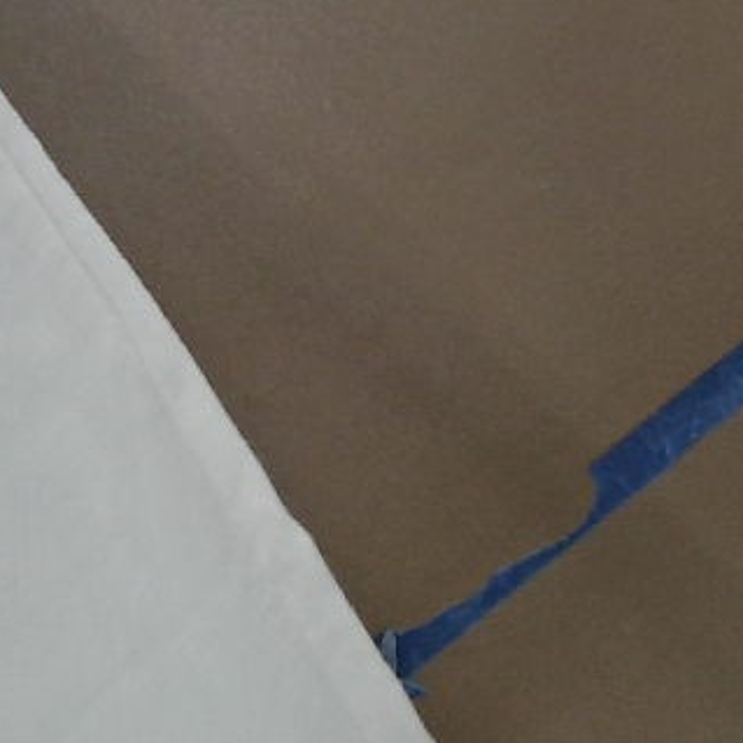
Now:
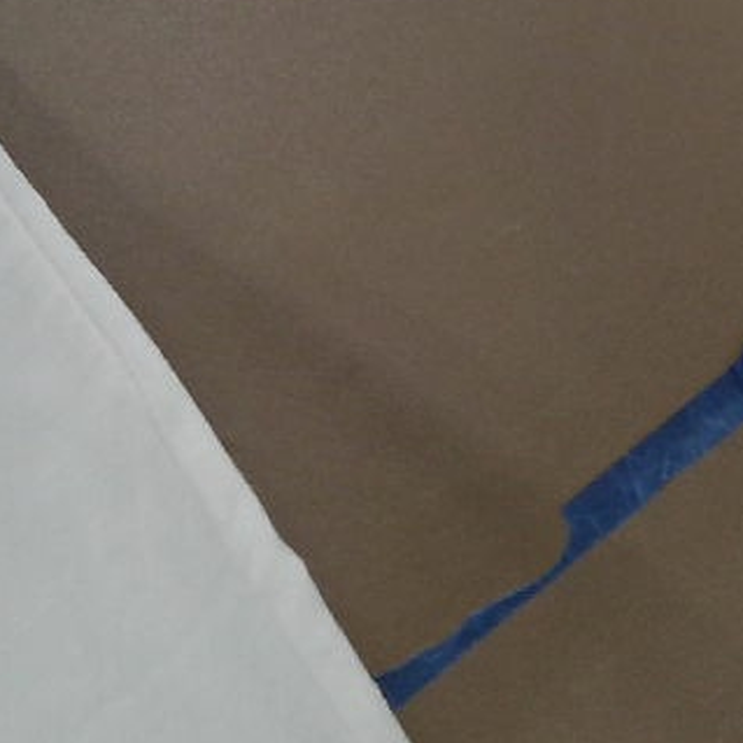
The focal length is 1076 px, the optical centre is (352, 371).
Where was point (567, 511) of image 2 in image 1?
[594, 469]
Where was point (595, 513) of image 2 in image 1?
[622, 472]
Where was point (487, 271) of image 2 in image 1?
[515, 228]
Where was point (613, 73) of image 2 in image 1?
[644, 29]
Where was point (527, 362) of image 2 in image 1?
[555, 319]
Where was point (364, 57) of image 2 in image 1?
[392, 14]
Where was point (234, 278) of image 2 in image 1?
[260, 235]
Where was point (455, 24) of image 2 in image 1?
out of view
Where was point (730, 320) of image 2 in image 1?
out of view
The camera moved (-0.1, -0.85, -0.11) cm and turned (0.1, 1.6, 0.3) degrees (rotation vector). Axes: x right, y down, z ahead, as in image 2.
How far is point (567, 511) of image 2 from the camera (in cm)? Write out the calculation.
Same point in image 1: (594, 469)
Lens distortion: small
With the camera's turn undone = (594, 469) rotated by (-0.1, -1.6, -0.3) degrees = (563, 469)
Shift in y = 469 − 511 = -42 px
Pixels from centre = 469 − 371 = 98 px
Depth = (focal length × move down − pixels from centre × move ahead) ÷ shift = (1076 × (-0.85) − 98 × (-0.11)) ÷ (-42) = (-914.6 − (-10.78)) ÷ (-42) = -903.82 ÷ (-42) = 21.5 cm
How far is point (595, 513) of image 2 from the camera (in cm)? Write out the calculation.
Same point in image 1: (622, 472)
Lens distortion: small
With the camera's turn undone = (622, 472) rotated by (-0.1, -1.6, -0.3) degrees = (591, 472)
Shift in y = 472 − 513 = -41 px
Pixels from centre = 472 − 371 = 101 px
Depth = (focal length × move down − pixels from centre × move ahead) ÷ shift = (1076 × (-0.85) − 101 × (-0.11)) ÷ (-41) = (-914.6 − (-11.11)) ÷ (-41) = -903.49 ÷ (-41) = 22.0 cm
